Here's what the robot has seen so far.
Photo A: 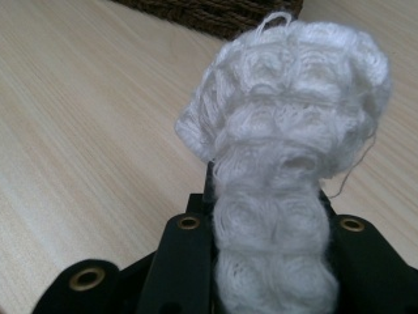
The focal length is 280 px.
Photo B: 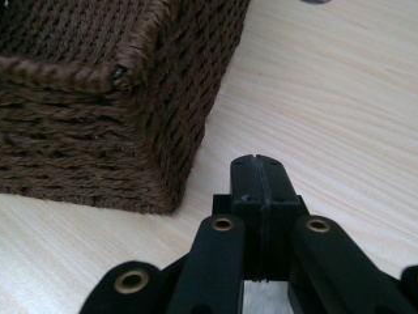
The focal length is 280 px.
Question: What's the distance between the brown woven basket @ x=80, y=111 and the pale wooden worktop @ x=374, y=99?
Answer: approximately 24.3 centimeters

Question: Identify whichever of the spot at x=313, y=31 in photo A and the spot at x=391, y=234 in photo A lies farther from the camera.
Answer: the spot at x=391, y=234 in photo A

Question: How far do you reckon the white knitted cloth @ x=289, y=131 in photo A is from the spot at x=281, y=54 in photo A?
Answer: approximately 1.9 centimeters

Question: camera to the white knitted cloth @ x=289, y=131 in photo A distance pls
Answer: approximately 6.7 centimeters

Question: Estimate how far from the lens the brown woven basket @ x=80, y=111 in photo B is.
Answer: approximately 10.7 centimeters

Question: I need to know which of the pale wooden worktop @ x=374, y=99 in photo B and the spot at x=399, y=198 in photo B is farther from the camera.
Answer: the pale wooden worktop @ x=374, y=99 in photo B

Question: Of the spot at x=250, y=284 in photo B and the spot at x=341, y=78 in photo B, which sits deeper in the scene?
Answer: the spot at x=341, y=78 in photo B

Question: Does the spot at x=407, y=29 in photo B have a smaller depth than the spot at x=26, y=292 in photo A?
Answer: no

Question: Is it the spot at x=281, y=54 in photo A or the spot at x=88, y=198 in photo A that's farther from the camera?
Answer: the spot at x=88, y=198 in photo A

